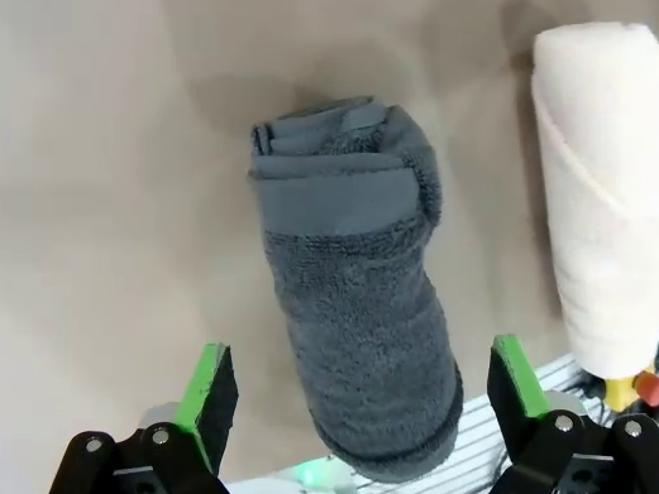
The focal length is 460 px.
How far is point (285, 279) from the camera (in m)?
0.18
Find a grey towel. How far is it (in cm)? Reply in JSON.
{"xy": [353, 317], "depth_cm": 18.2}
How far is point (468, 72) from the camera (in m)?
0.23
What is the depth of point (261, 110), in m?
0.21
